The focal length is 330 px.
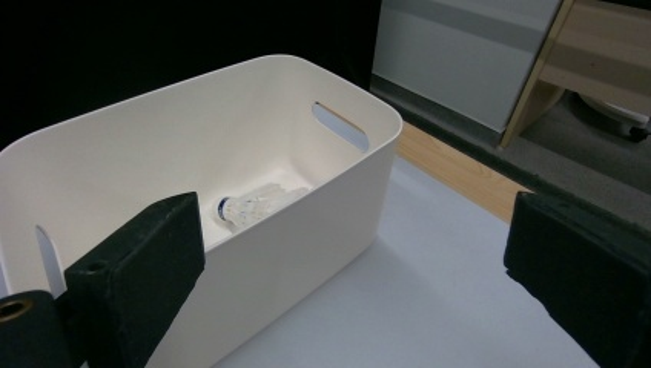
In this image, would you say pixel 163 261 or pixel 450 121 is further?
pixel 450 121

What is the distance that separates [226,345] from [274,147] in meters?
0.227

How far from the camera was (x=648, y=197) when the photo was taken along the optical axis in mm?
1252

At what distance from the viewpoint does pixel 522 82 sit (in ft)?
4.144

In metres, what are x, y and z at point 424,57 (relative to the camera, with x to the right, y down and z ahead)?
(0.448, -0.567, 1.494)

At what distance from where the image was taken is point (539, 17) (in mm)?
1119

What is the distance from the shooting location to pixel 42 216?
246 millimetres

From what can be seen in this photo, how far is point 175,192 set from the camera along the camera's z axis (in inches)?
13.82

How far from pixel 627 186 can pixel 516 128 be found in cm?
45.4

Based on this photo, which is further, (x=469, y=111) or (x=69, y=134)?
(x=469, y=111)

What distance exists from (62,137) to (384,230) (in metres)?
0.302

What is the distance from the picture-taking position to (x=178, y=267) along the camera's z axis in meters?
0.080

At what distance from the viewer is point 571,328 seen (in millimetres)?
73

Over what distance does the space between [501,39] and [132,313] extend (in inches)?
57.94

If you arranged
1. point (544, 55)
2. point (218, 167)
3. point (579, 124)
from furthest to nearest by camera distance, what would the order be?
point (579, 124)
point (544, 55)
point (218, 167)

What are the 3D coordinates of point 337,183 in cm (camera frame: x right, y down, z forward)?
(0.8, 0.0, 21.6)

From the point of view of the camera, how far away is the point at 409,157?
479 millimetres

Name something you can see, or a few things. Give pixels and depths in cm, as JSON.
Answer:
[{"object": "shuttlecock", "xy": [254, 204], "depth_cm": 33.4}, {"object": "bin", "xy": [232, 100], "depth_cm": 33.9}]
